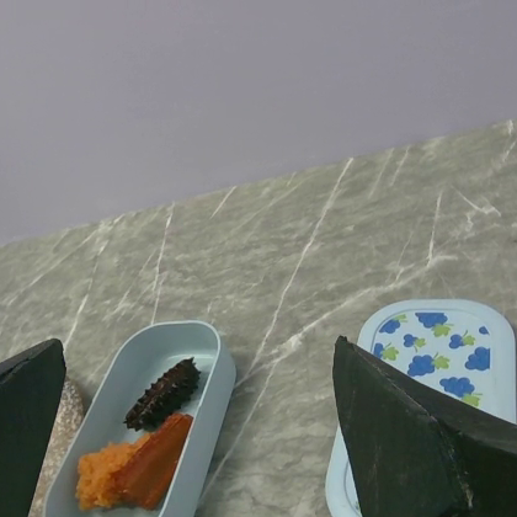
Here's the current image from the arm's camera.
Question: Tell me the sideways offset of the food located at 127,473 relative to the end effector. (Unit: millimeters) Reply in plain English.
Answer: In the left-right direction, the food located at 127,473 is displaced from the claw by 53 millimetres left.

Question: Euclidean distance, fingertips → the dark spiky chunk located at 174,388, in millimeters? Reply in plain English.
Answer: From the end effector fingertips to the dark spiky chunk located at 174,388 it is 242 millimetres.

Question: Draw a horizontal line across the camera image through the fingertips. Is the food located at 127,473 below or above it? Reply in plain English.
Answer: The food located at 127,473 appears below the fingertips in the camera image.

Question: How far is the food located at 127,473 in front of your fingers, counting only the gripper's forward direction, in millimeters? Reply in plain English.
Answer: The food located at 127,473 lies ahead of the gripper tips, along the gripper axis, by 35 millimetres.

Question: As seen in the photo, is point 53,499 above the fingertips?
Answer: No.

